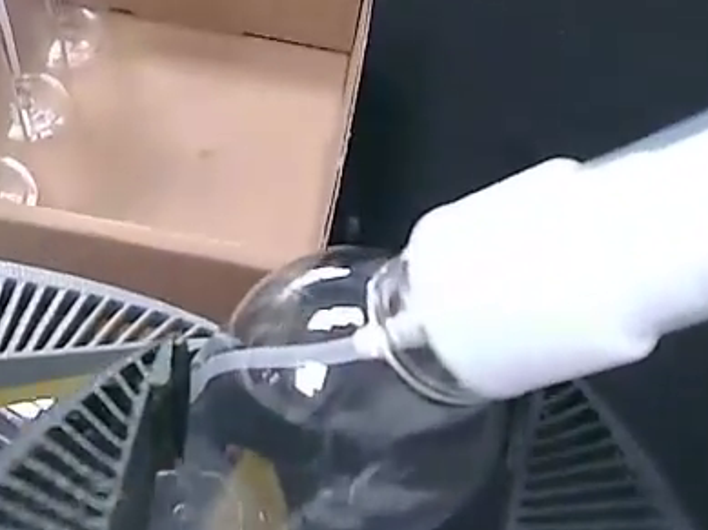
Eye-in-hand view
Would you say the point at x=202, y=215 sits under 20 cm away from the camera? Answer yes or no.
No
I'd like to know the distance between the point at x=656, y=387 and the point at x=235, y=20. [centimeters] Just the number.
22.1
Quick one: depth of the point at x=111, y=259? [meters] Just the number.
0.255
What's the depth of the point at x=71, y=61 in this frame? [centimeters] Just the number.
34.0
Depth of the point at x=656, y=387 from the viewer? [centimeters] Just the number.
30.4
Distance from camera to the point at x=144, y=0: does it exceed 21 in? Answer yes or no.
No
